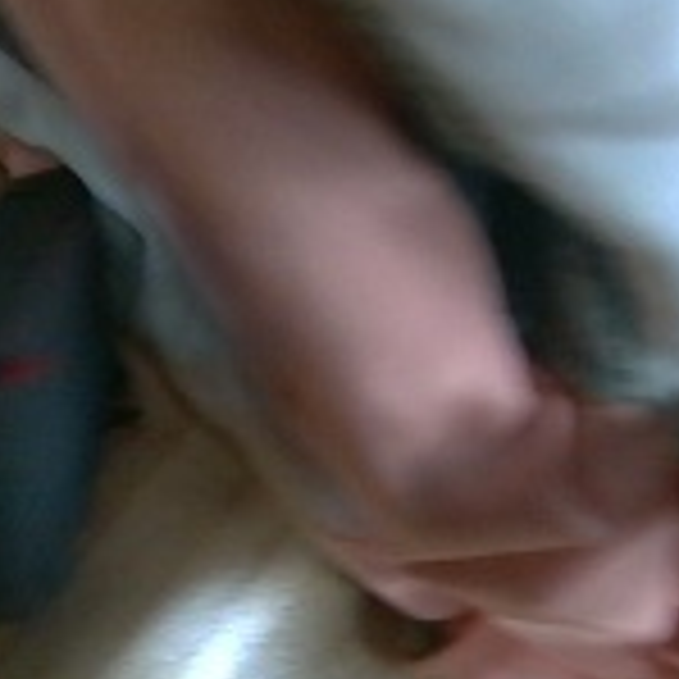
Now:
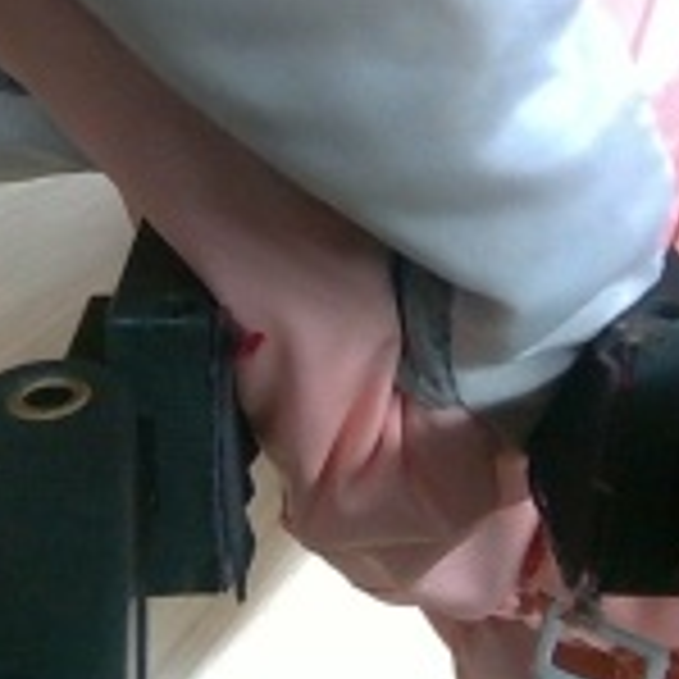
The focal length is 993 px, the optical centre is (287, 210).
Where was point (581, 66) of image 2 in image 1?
moved
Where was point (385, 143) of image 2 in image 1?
moved
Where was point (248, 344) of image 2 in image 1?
moved
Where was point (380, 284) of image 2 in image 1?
moved
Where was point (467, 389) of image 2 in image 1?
moved
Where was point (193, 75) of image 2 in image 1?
moved
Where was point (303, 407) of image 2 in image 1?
moved
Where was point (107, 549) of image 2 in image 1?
on the gripper
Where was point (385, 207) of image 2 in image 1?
moved
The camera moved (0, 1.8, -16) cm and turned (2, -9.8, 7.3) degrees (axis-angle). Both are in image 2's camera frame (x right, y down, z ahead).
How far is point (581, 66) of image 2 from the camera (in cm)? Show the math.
Same point in image 1: it moved, so can't triangulate
Depth by eye ~ 6.6 cm
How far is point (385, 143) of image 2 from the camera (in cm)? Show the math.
Same point in image 1: it moved, so can't triangulate
Depth by eye ~ 6.5 cm
